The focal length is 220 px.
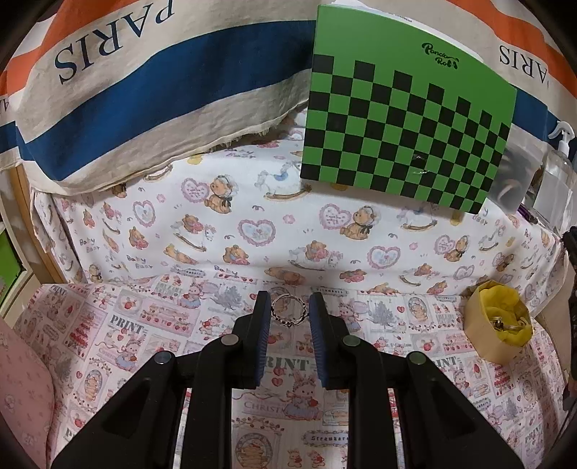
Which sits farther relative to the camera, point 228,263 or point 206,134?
point 228,263

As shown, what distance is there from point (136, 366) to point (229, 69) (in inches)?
11.09

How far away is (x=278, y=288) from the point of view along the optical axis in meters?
0.253

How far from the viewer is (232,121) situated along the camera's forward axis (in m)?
0.179

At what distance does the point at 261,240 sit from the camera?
0.218m

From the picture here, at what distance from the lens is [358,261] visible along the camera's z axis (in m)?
0.223

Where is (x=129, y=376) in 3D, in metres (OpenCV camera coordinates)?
(-0.151, 0.130, 0.142)

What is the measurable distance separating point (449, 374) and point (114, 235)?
0.447 meters

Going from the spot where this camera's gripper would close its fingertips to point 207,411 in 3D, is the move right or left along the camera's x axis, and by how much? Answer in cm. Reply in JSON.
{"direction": "left", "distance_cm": 2.1}

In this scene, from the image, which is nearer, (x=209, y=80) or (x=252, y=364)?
(x=252, y=364)

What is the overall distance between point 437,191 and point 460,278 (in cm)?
16.7

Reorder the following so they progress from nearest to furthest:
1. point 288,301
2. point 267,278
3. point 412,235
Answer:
point 412,235 < point 288,301 < point 267,278

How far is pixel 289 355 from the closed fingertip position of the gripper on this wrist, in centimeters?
8.7

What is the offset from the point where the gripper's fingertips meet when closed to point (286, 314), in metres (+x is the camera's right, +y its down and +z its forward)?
(0.000, 0.042, 0.093)

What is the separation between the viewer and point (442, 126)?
0.373 feet

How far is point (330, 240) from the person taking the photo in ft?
0.692

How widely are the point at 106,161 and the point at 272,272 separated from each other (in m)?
0.221

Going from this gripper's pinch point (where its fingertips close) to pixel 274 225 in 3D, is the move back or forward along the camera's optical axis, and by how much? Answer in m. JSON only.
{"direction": "forward", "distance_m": 0.076}

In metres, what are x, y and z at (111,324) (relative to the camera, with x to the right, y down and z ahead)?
(-0.203, 0.097, 0.184)

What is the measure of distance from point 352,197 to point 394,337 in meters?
0.156

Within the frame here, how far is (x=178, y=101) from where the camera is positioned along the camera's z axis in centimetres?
13.9

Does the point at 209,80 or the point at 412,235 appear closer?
the point at 209,80

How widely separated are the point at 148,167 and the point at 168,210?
0.051 m

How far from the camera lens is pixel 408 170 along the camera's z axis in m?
0.141

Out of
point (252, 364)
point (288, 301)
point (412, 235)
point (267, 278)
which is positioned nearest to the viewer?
point (252, 364)

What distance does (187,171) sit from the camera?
184 mm

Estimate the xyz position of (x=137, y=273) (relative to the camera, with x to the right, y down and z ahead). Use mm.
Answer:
(-216, 47, 265)
